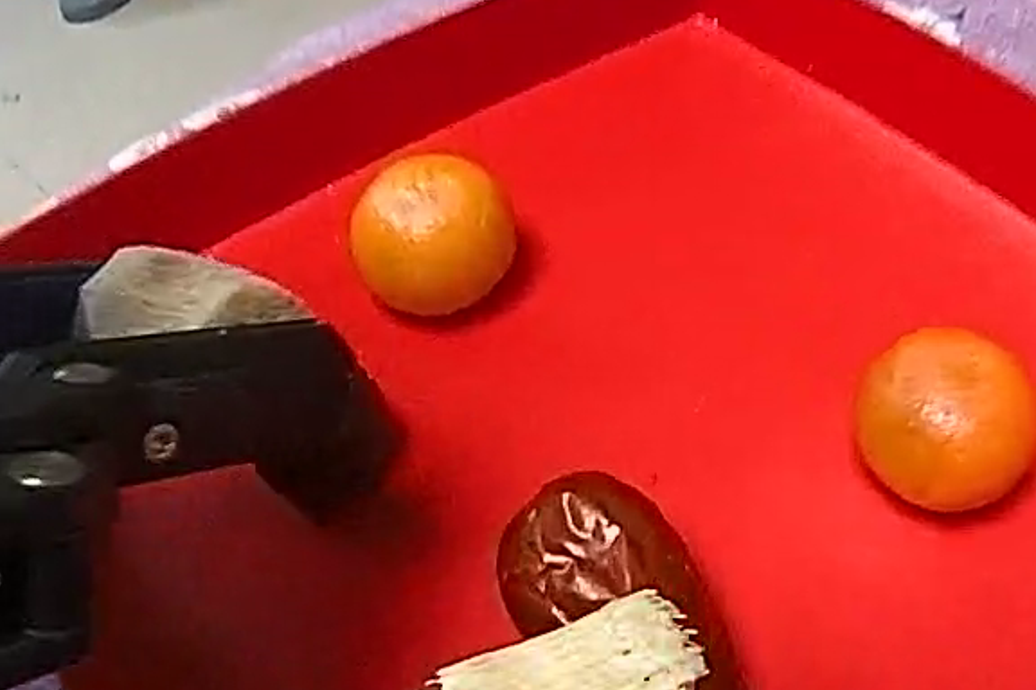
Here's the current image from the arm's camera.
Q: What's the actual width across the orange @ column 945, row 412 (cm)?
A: 3.4
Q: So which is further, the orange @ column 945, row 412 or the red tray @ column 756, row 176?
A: red tray
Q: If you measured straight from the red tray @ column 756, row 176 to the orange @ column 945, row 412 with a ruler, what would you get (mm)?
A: 102
